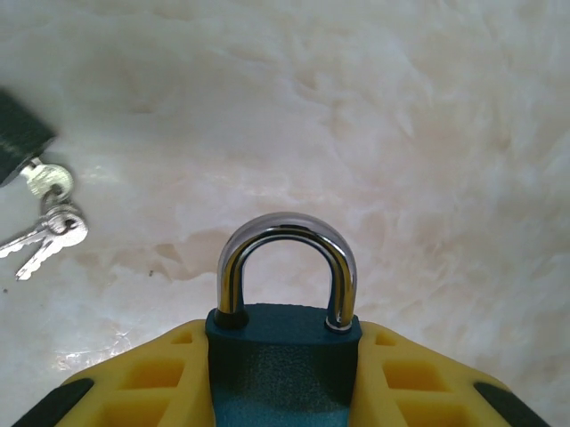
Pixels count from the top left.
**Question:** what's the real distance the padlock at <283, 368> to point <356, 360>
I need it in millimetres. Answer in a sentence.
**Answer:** From the padlock at <283, 368> to point <356, 360> it is 16 mm.

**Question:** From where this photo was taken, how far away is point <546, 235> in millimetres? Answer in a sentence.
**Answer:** The camera sees point <546, 235> at a depth of 275 mm.

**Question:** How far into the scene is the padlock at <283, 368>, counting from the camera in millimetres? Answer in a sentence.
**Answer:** By my estimate, the padlock at <283, 368> is 77 mm from the camera.

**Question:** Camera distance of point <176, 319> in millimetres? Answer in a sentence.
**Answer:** By my estimate, point <176, 319> is 187 mm from the camera.

